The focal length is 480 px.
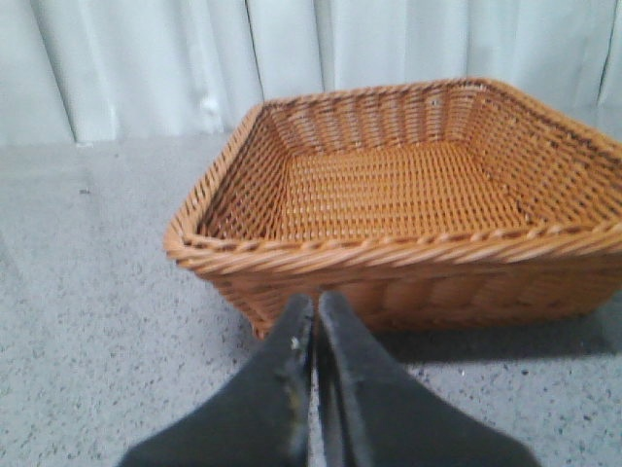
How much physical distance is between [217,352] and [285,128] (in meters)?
0.29

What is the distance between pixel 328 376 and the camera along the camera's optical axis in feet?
0.28

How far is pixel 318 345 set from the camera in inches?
3.74

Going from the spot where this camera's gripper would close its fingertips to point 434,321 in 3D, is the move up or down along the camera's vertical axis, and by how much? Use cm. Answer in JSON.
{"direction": "down", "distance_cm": 2.0}

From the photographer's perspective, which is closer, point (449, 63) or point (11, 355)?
point (11, 355)

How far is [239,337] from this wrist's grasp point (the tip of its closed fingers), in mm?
149

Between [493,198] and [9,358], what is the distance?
32.1 centimetres

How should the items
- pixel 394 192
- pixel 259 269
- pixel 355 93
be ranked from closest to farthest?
pixel 259 269, pixel 394 192, pixel 355 93

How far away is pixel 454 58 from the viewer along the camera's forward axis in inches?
24.13

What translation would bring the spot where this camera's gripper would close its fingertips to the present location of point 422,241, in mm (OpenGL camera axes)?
(45, 22, -79)

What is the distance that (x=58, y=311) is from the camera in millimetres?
298

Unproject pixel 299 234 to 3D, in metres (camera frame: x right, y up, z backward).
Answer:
(-0.008, -0.015, -0.332)

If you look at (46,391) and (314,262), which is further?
(46,391)

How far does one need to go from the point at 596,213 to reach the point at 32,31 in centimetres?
68.4

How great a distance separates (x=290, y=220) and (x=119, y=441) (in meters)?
0.19

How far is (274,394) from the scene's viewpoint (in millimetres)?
67

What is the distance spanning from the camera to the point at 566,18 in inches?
22.17

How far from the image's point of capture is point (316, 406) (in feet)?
0.31

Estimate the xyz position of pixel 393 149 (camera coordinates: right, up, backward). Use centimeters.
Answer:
(8.2, 6.5, -48.0)

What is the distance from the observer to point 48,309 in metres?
0.30

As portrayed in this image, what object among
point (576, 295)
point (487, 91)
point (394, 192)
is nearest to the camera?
point (576, 295)

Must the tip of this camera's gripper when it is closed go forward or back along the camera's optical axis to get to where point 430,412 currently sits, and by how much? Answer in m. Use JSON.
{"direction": "back", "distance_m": 0.053}

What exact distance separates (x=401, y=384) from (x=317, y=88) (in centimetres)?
59.7

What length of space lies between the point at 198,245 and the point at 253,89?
46.8cm

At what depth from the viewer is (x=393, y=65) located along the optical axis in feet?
2.03

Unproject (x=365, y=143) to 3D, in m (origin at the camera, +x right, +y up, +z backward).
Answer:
(0.056, 0.072, -0.491)

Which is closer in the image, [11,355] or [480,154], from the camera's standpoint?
[11,355]
